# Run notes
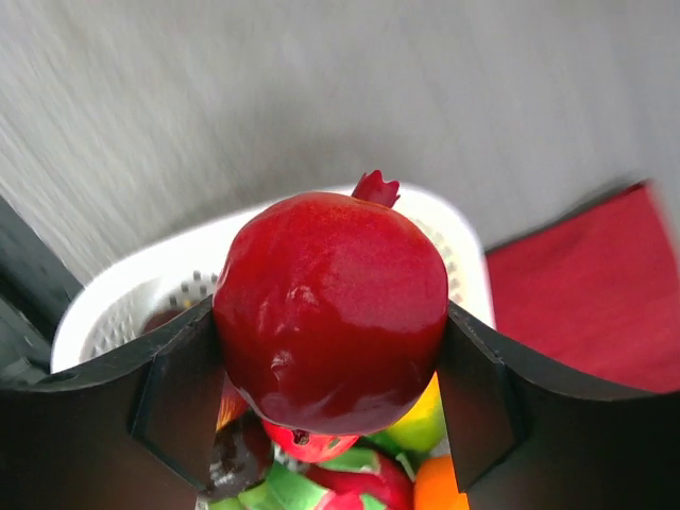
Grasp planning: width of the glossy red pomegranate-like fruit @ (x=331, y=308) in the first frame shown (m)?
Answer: My estimate is 0.068 metres.
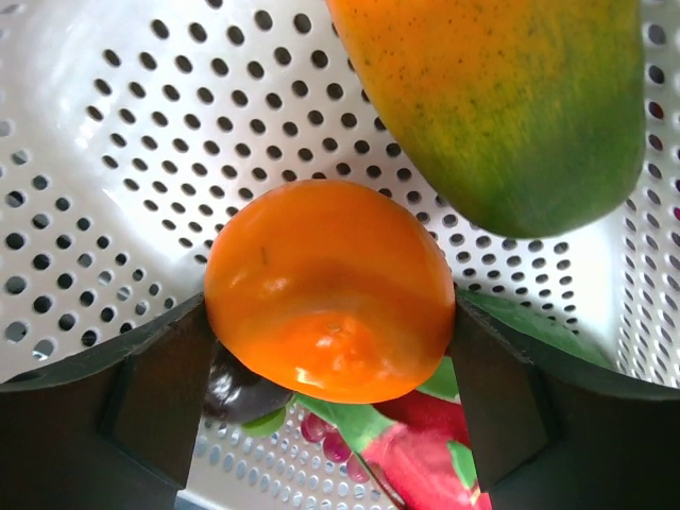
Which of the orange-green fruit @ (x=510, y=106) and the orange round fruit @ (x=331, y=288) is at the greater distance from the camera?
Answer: The orange round fruit is more distant.
